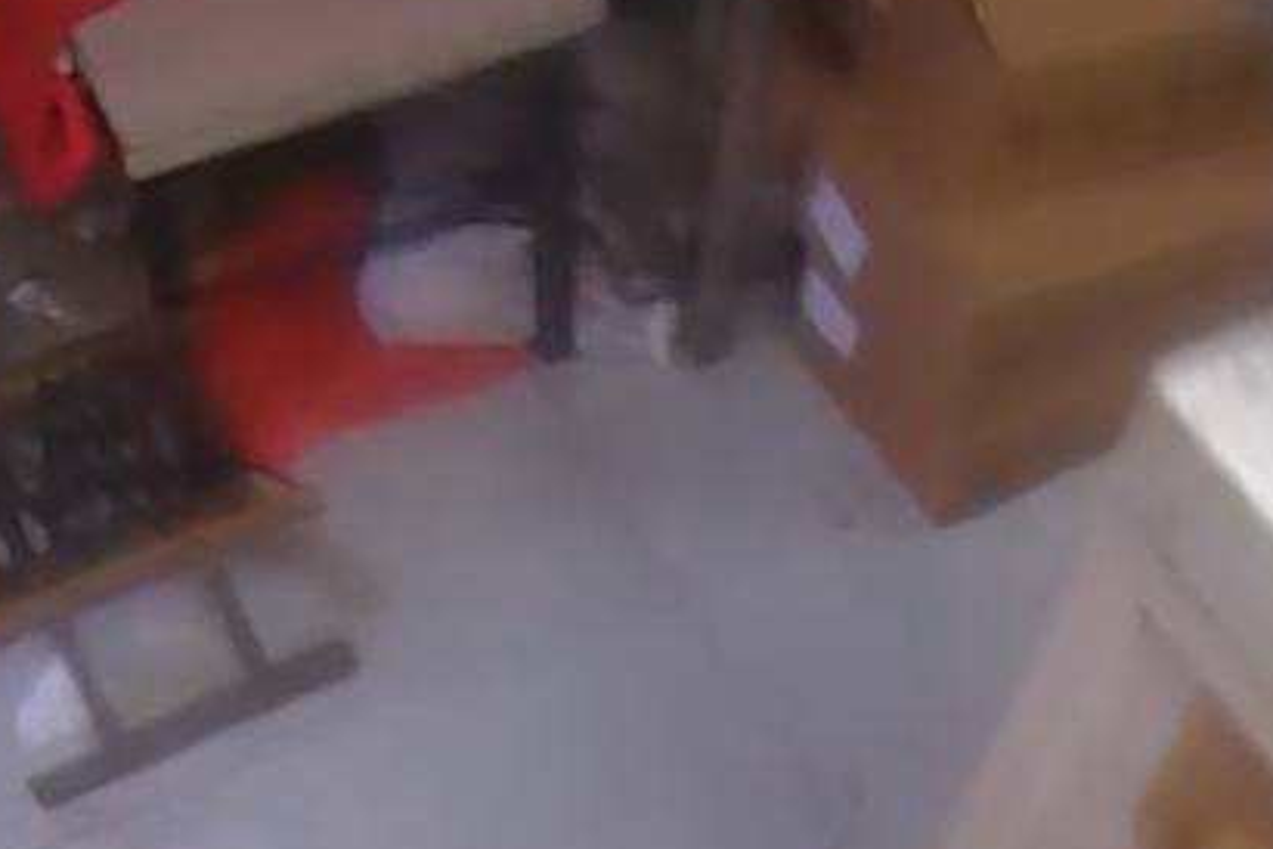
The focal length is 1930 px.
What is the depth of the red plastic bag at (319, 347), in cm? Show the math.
Opposite edges: (279, 470), (518, 350)
Physical span: about 22.3 cm
Span in the image = sqrt((518 - 279)^2 + (470 - 350)^2) = 267 px
Depth = focal length * physical span / span in the image = 1930 * 22.3 / 267 = 161.2 cm
